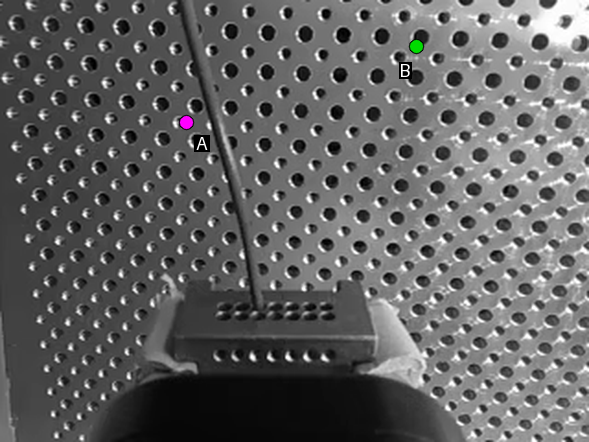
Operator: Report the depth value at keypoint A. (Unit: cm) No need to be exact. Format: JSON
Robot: {"estimate_cm": 32}
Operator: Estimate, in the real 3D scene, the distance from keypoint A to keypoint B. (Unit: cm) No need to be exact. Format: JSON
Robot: {"estimate_cm": 13}
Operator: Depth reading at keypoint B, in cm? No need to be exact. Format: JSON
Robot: {"estimate_cm": 30}
